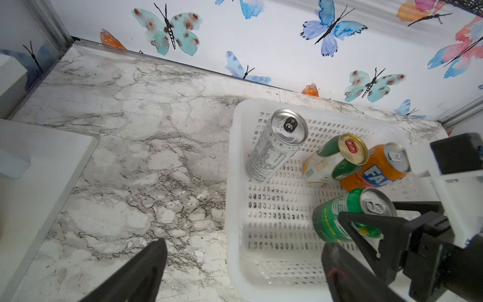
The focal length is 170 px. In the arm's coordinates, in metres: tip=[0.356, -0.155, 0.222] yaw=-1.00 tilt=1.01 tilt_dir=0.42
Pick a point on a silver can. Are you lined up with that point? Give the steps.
Silver can: pixel (284, 135)
Going straight down, the gripper lands at: (214, 256)
Error right in the image ≈ 0.066 m
Error up in the image ≈ 0.122 m
Image right, in the arm's axes = (cos(yaw), sin(yaw)) = (cos(-1.00), sin(-1.00)) = (0.540, -0.841)
Image up, in the arm's axes = (-sin(yaw), cos(yaw)) = (0.841, 0.540)
Move = error right * image right + error up * image up = 0.066 * (0.540, -0.841) + 0.122 * (0.841, 0.540) = (0.138, 0.010) m
Goal = tip + move = (0.356, -0.155) + (0.138, 0.010) = (0.494, -0.145) m
Distance to move = sqrt(0.138^2 + 0.010^2) = 0.138 m
Lined up (within 0.02 m)? 0.138 >= 0.02, so no
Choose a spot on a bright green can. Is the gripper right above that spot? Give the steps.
Bright green can: pixel (368, 200)
Going straight down, the gripper lands at: (214, 256)
Error right in the image ≈ 0.187 m
Error up in the image ≈ 0.057 m
Image right, in the arm's axes = (cos(yaw), sin(yaw)) = (cos(-1.00), sin(-1.00)) = (0.540, -0.841)
Image up, in the arm's axes = (-sin(yaw), cos(yaw)) = (0.841, 0.540)
Move = error right * image right + error up * image up = 0.187 * (0.540, -0.841) + 0.057 * (0.841, 0.540) = (0.149, -0.126) m
Goal = tip + move = (0.356, -0.155) + (0.149, -0.126) = (0.505, -0.281) m
Distance to move = sqrt(0.149^2 + (-0.126)^2) = 0.195 m
Lined up (within 0.02 m)? 0.195 >= 0.02, so no
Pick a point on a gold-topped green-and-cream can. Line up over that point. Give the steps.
Gold-topped green-and-cream can: pixel (341, 157)
Going straight down, the gripper lands at: (214, 256)
Error right in the image ≈ 0.177 m
Error up in the image ≈ 0.123 m
Image right, in the arm's axes = (cos(yaw), sin(yaw)) = (cos(-1.00), sin(-1.00)) = (0.540, -0.841)
Image up, in the arm's axes = (-sin(yaw), cos(yaw)) = (0.841, 0.540)
Move = error right * image right + error up * image up = 0.177 * (0.540, -0.841) + 0.123 * (0.841, 0.540) = (0.199, -0.082) m
Goal = tip + move = (0.356, -0.155) + (0.199, -0.082) = (0.555, -0.237) m
Distance to move = sqrt(0.199^2 + (-0.082)^2) = 0.215 m
Already lined up (within 0.02 m)? 0.215 >= 0.02, so no
